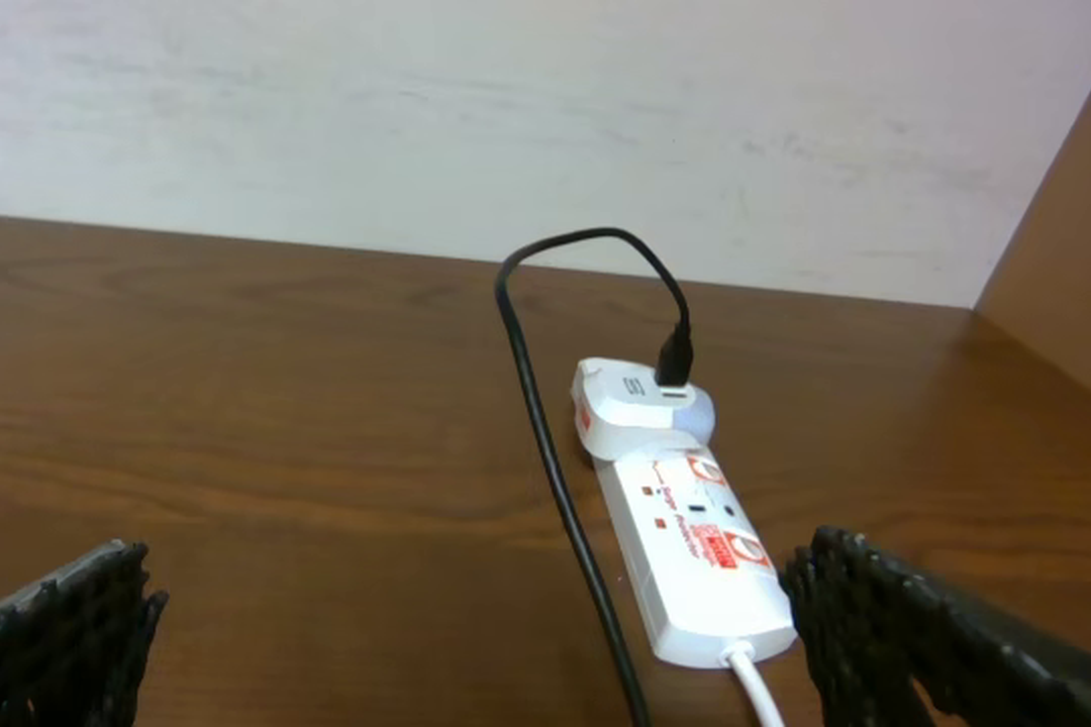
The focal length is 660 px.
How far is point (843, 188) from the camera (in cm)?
58.4
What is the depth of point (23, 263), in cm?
51.2
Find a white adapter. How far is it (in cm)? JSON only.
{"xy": [710, 594], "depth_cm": 26.9}
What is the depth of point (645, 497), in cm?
31.5
